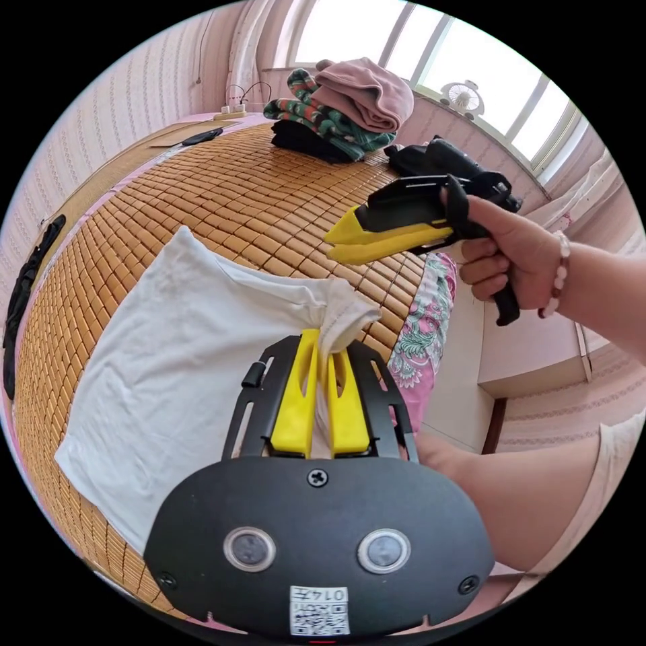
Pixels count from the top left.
Measured from the camera, the closer of the spot at <323, 229> and the spot at <270, 441> is the spot at <270, 441>.
The camera is separated from the spot at <317, 237> by 0.291 m.
The range from the camera to the spot at <255, 177> is 0.338 m.
In camera coordinates, the spot at <462, 379> has a depth of 0.974 m.
The camera's distance to the spot at <240, 262> comes out to 0.247 m.
The spot at <239, 278> appears at a camera distance of 0.225 m.
